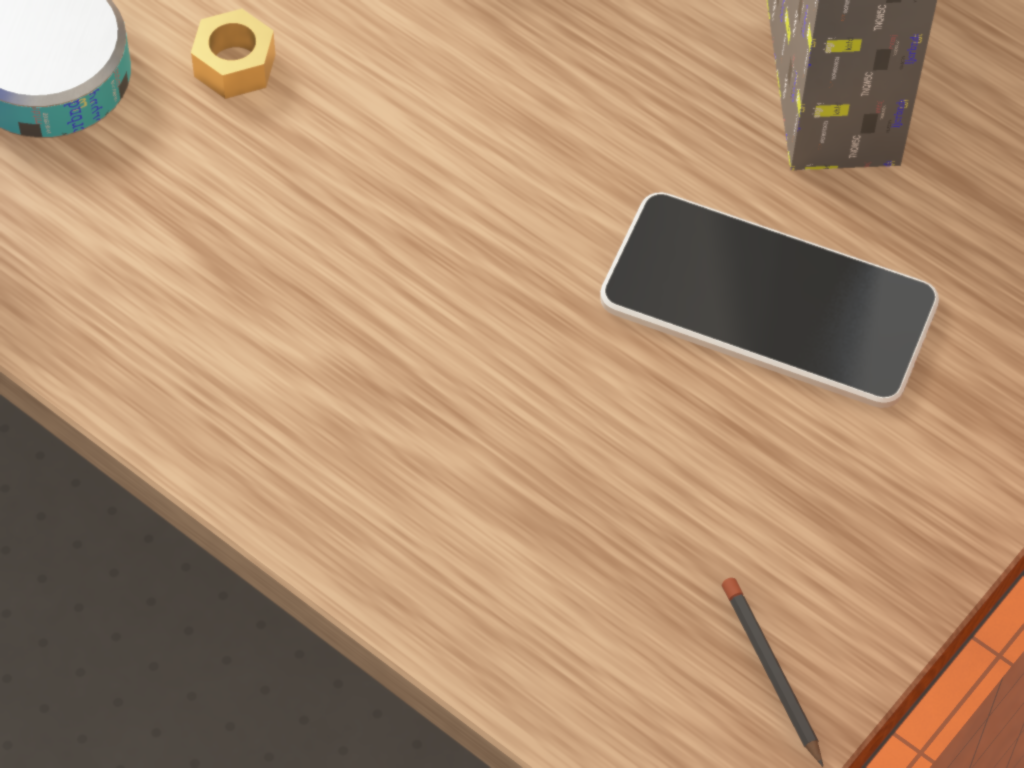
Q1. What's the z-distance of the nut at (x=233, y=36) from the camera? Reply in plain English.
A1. Looks like 4.9 ft.

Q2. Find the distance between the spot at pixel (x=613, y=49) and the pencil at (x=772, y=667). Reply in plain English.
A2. It comes to 1.2 ft.

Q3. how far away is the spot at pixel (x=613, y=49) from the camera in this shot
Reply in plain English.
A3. About 5.0 ft from the camera.

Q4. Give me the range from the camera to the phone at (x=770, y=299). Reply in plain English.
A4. Roughly 4.7 ft.

